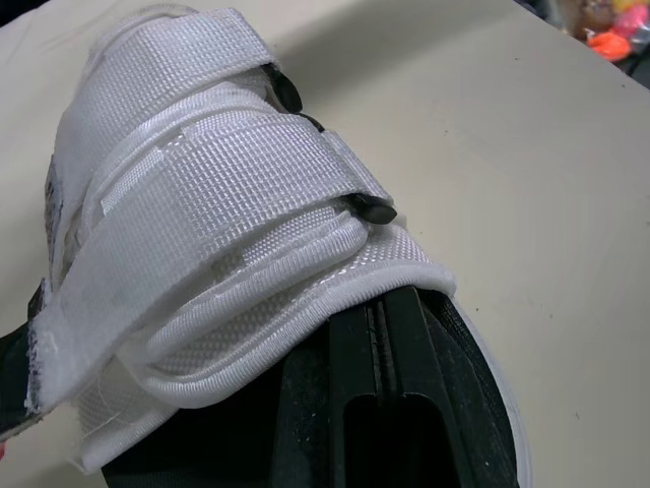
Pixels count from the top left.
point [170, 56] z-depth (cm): 9.0
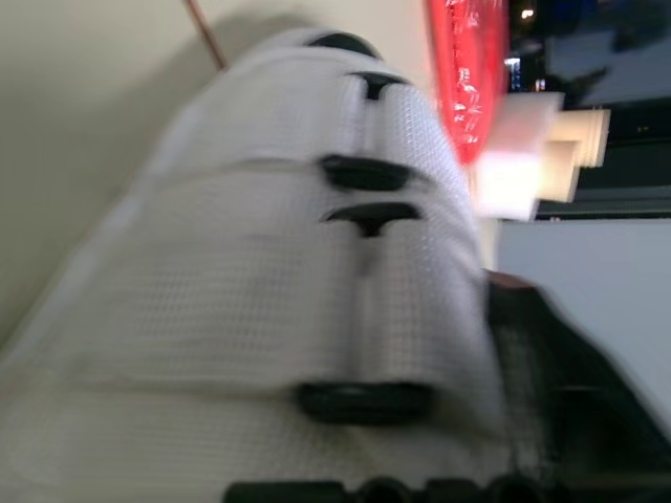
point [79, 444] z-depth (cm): 7.7
